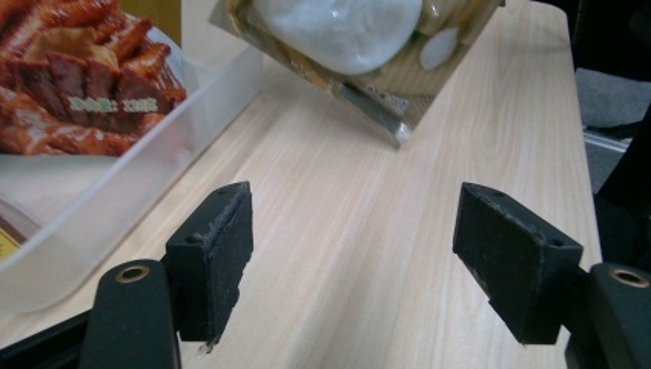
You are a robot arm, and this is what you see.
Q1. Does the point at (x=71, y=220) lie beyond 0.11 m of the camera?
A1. Yes

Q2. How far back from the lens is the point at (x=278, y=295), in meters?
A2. 0.170

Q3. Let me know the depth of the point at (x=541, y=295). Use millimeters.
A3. 64

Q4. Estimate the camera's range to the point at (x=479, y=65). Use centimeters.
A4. 32.0

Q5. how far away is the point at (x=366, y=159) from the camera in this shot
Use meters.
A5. 0.234

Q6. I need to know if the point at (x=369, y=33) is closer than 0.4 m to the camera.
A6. Yes

